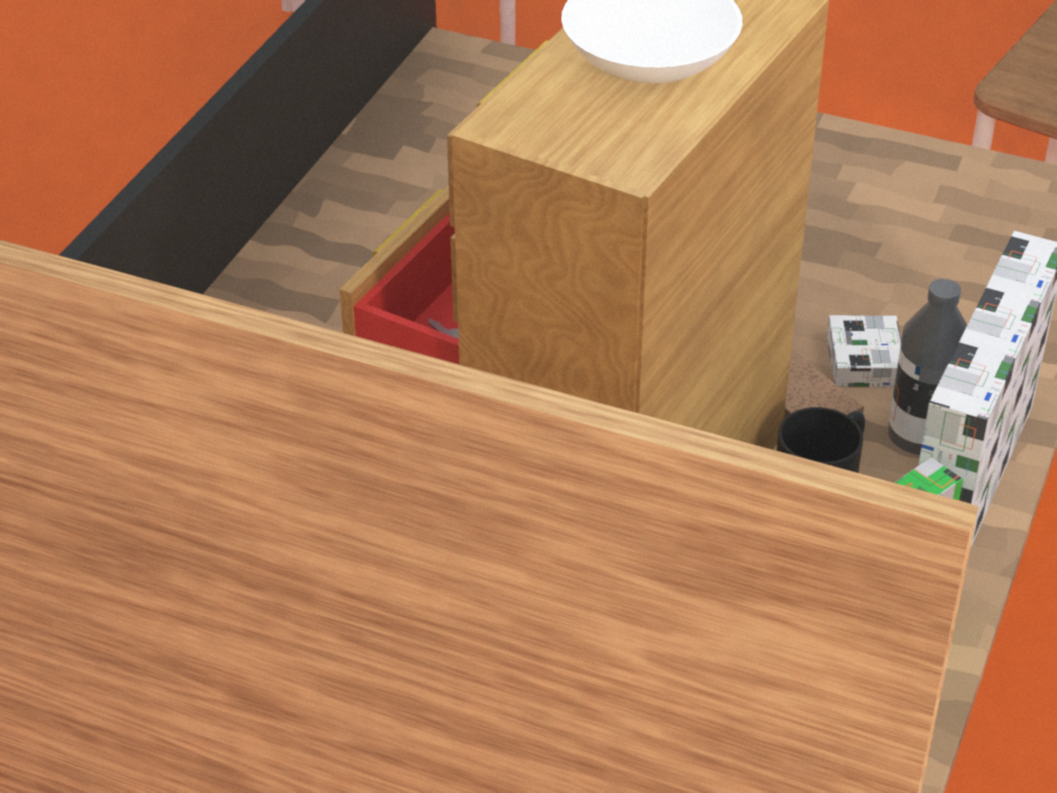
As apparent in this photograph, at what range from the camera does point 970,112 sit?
3796 millimetres

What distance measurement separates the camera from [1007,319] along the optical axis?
184.3 cm

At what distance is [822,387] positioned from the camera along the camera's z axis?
204.8cm

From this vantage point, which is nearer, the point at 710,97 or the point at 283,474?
the point at 283,474

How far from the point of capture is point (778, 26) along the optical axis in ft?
5.47

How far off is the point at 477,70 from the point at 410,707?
4.276ft

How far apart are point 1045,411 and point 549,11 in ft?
7.28

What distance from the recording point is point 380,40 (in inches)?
97.56

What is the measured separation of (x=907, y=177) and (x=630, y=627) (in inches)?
48.82

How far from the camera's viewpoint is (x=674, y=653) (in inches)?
49.49

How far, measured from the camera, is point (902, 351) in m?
1.96

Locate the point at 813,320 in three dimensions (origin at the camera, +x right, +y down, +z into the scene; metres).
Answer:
(0.306, -0.082, 2.172)

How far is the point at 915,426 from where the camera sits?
1.99 m

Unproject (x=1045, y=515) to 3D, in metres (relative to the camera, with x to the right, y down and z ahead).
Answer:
(0.765, 0.177, 2.993)

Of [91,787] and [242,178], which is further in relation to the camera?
[242,178]

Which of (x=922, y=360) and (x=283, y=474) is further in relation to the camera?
(x=922, y=360)

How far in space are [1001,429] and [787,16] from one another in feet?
1.47
